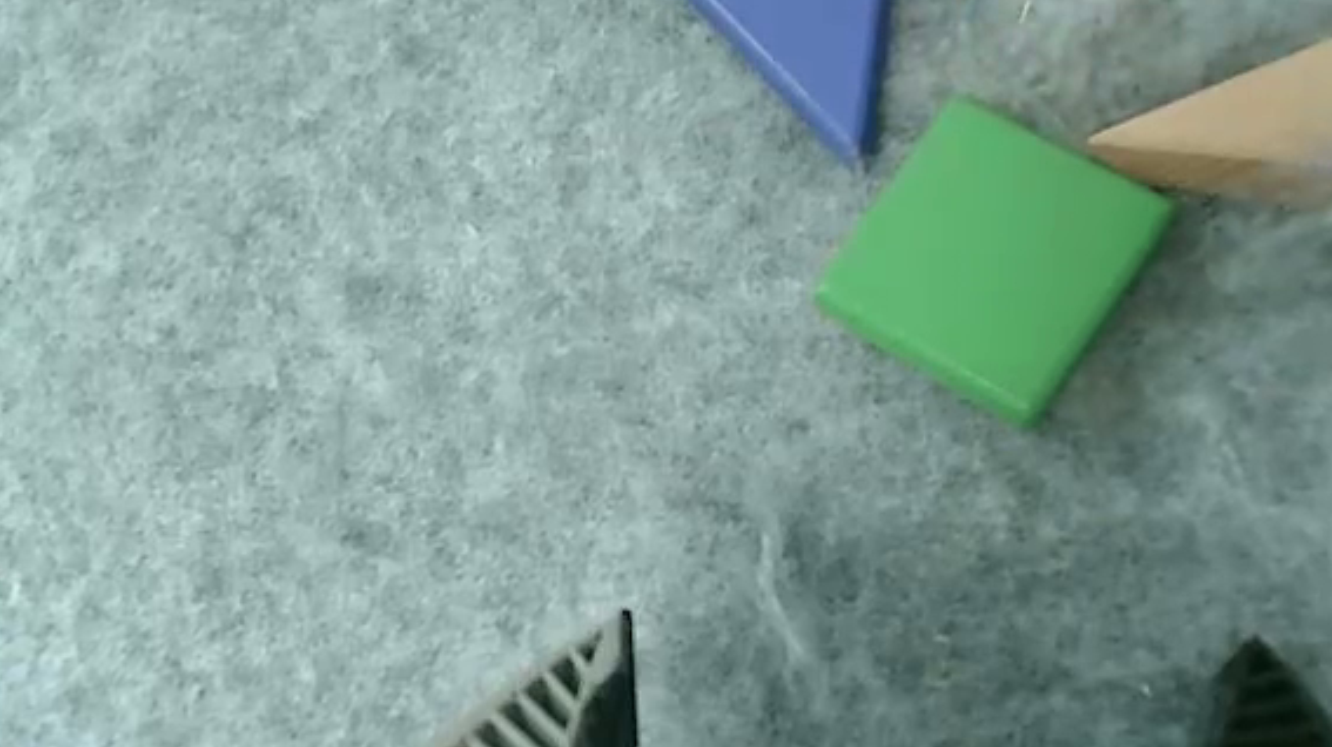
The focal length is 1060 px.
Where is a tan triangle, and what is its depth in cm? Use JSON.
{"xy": [1288, 113], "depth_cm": 13.8}
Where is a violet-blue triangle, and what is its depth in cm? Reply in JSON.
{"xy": [795, 5], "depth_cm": 15.8}
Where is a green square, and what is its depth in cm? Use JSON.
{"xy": [994, 257], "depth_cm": 14.3}
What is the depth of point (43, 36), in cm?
21.0
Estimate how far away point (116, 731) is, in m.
0.175
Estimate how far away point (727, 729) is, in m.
0.151
